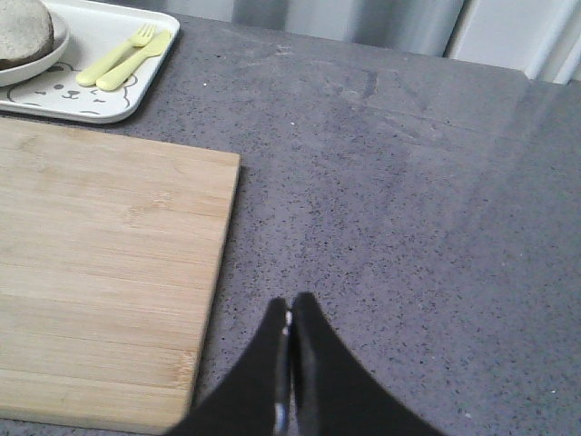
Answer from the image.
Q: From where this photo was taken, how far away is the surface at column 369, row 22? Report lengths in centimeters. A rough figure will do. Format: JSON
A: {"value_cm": 68}
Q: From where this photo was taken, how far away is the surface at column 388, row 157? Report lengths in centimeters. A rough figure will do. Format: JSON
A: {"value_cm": 47}
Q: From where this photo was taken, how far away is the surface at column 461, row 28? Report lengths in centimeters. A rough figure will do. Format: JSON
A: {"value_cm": 67}
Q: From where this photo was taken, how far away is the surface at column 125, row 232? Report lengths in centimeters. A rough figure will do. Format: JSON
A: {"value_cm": 32}
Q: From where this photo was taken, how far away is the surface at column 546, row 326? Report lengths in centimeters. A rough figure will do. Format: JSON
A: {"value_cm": 33}
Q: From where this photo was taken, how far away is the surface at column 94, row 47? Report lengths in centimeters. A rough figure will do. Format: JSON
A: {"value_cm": 54}
